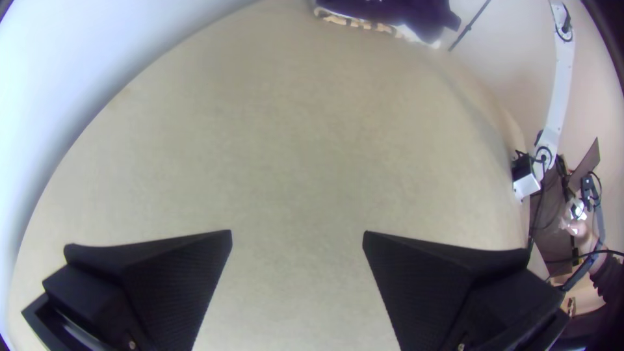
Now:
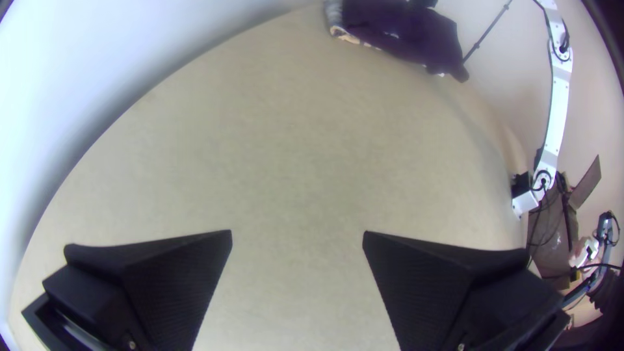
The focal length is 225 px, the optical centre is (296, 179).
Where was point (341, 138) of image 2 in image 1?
[328, 122]
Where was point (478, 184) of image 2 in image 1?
[478, 167]
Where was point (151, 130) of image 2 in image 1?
[126, 127]
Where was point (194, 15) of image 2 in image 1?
[173, 7]
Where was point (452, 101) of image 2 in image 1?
[447, 81]
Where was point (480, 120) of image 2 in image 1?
[476, 101]
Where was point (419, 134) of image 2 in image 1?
[413, 116]
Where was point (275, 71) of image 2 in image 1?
[255, 55]
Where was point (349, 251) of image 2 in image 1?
[341, 246]
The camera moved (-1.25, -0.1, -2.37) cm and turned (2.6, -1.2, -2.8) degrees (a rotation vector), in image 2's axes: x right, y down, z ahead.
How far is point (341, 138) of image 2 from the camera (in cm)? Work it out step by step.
In image 1: (328, 122)
Lens distortion: small
Without the rotation = (328, 122) rotated by (-2.6, 1.2, 2.8) degrees = (335, 134)
Parallax in x = 335 - 341 = -6 px, too small to triangulate
Depth: about 28.4 cm
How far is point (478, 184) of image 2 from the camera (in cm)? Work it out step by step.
In image 1: (478, 167)
Lens distortion: too large to triangulate
Depth: about 30.8 cm
